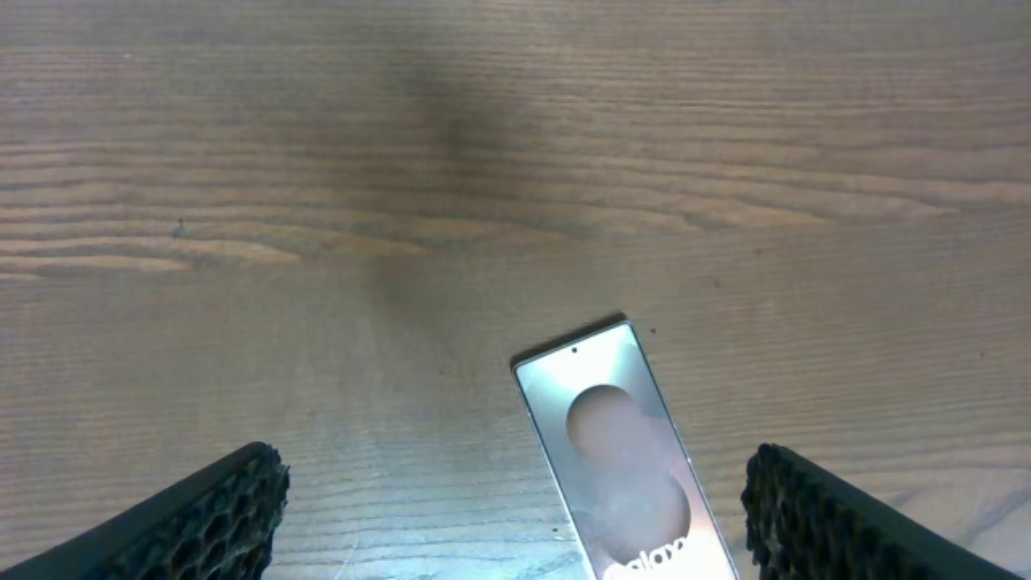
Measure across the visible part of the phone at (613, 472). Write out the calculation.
Physical size ≈ 7.6 cm
Opposite edges: (562, 494), (682, 444)
Size in pixels = √((682 - 562)² + (494 - 444)²) = 130 px
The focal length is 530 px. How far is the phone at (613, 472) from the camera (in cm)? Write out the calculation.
Distance = focal length × physical size / size in pixels = 530 × 7.6 / 130 = 31.0 cm
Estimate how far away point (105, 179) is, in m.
0.299
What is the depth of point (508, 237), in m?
0.323
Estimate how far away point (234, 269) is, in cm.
29.9
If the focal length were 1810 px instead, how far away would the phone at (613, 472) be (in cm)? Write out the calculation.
Distance = focal length × physical size / size in pixels = 1810 × 7.6 / 130 = 105.8 cm
